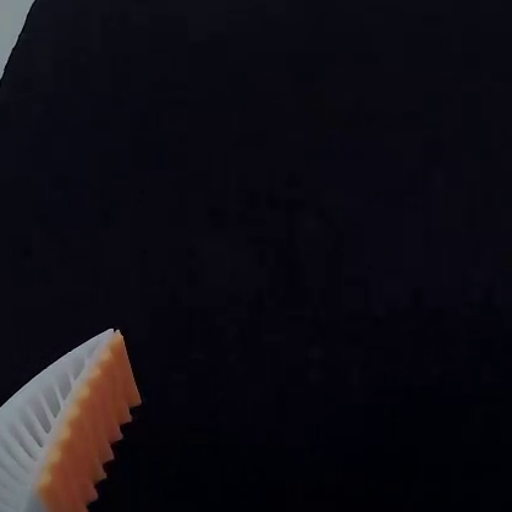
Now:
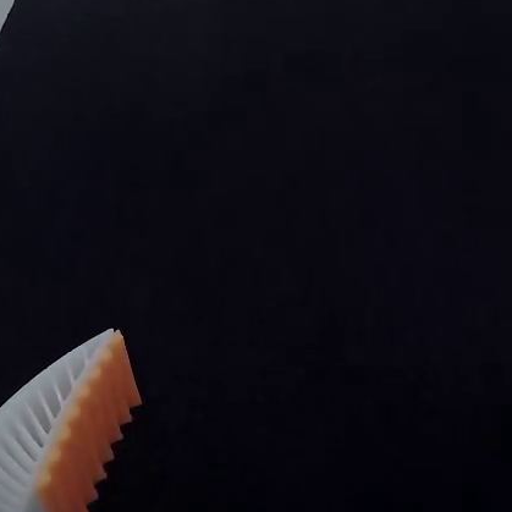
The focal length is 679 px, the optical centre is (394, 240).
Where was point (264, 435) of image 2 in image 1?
[359, 412]
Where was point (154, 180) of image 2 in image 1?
[233, 120]
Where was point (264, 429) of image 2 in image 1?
[359, 405]
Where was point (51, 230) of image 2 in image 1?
[114, 167]
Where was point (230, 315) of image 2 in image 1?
[322, 277]
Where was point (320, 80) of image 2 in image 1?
[413, 29]
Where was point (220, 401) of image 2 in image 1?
[311, 372]
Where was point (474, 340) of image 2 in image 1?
out of view
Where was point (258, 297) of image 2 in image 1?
[353, 258]
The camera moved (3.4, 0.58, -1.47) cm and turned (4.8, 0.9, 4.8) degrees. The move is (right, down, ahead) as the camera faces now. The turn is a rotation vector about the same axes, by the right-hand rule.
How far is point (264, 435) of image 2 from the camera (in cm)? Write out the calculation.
In image 1: (359, 412)
Lens distortion: too large to triangulate
Estimated depth ≈ 21.0 cm
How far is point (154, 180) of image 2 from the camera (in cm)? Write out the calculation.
In image 1: (233, 120)
Lens distortion: too large to triangulate
Estimated depth ≈ 28.6 cm
